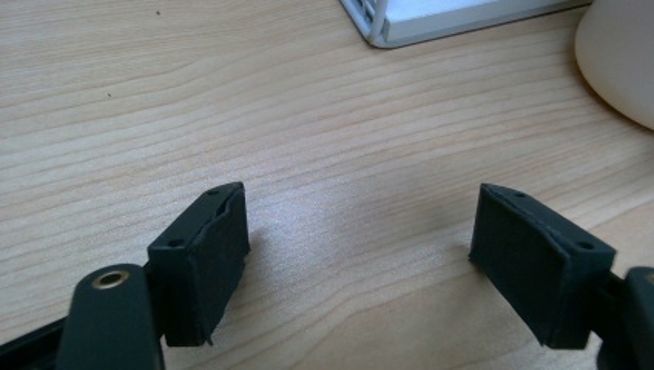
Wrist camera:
Along the camera's viewing axis, the mug at pixel (616, 62) is 12cm out.
Going straight from the mug at pixel (616, 62) to the surface at (491, 326) covers 11cm.
In terms of distance to the camera, between the surface at (114, 51) and the surface at (136, 219) the larger belongs to the surface at (114, 51).
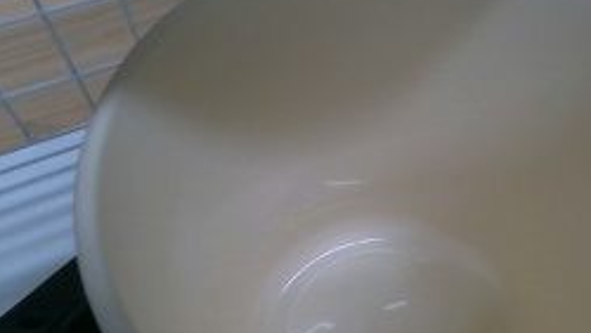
Along the camera's viewing axis, the surface at (261, 291) is 11cm out.
Going straight from the cream cup at pixel (436, 225) to the surface at (261, 291) covers 4cm.
In terms of distance to the camera, between the surface at (83, 112) and the surface at (308, 223) the larger belongs to the surface at (83, 112).
